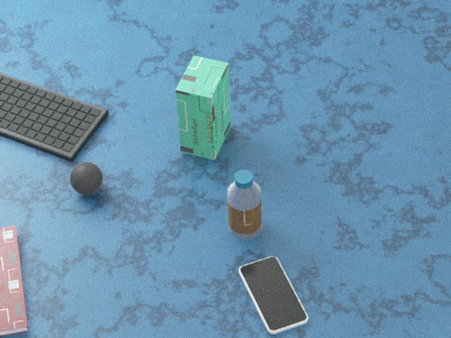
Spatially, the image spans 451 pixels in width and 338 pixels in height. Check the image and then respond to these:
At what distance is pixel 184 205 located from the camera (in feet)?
7.481

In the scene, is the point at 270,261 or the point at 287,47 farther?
the point at 287,47

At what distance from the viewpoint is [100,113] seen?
7.917 feet

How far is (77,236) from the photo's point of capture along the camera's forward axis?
224.3 centimetres

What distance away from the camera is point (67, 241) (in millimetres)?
2237

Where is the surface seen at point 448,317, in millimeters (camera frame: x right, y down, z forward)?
(352, 235, 2111)

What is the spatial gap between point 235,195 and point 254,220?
6.5 cm

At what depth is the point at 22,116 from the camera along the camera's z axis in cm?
241.0

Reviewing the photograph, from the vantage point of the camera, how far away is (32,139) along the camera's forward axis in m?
2.376

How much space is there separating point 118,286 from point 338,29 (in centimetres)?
71.7

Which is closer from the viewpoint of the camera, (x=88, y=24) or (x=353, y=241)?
(x=353, y=241)

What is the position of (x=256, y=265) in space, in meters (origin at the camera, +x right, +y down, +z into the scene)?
(0.051, 0.158, 2.180)

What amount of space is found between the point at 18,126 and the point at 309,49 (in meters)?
0.565

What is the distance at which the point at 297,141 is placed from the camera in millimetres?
2372

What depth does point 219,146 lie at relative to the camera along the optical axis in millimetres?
2356

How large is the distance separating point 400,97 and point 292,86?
0.198 metres
